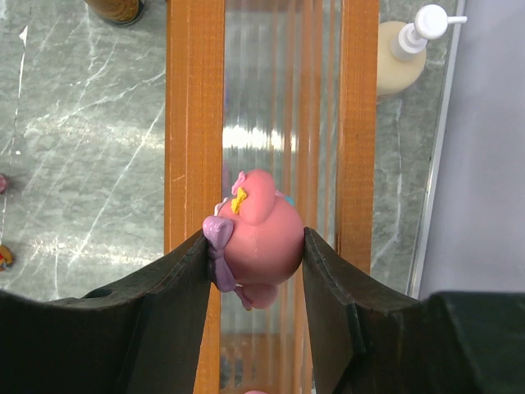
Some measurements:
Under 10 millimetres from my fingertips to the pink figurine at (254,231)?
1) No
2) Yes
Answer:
1
